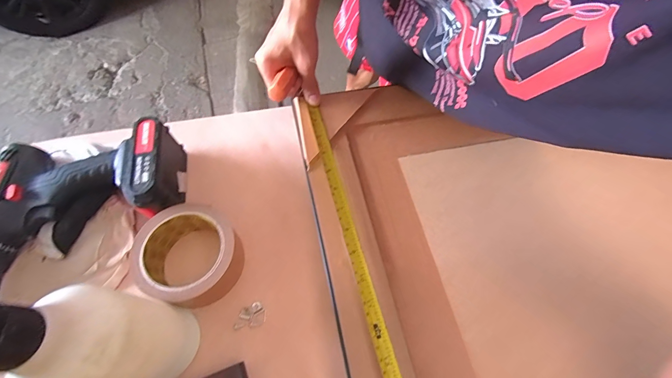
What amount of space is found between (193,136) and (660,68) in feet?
1.475

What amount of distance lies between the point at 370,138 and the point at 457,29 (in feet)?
0.518

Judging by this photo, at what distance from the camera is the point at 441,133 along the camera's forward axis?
424mm

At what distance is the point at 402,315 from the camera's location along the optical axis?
1.037 feet

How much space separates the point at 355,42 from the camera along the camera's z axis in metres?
0.646

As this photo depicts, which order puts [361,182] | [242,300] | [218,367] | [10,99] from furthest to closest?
[10,99]
[361,182]
[242,300]
[218,367]

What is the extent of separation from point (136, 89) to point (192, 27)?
0.502 m

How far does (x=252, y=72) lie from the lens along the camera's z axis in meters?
1.588

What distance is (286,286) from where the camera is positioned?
1.161 ft

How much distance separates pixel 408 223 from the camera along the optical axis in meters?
0.360

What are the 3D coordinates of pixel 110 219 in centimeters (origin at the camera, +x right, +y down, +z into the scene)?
(-26.6, 3.6, 37.7)

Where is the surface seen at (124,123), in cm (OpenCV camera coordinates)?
(-95.2, -29.4, 144.1)

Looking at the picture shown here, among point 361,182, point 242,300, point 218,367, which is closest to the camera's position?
point 218,367

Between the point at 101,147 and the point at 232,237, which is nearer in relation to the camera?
the point at 232,237

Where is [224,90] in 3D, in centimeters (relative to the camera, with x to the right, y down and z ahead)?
(-53.8, -47.9, 154.8)

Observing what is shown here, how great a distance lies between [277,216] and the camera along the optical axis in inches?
15.47

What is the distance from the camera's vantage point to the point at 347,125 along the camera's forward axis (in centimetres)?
41.6

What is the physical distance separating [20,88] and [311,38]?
1.893m

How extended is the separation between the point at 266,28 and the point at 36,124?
3.831 feet

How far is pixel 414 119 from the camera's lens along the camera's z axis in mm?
433

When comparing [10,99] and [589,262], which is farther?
[10,99]

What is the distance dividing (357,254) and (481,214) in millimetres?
153
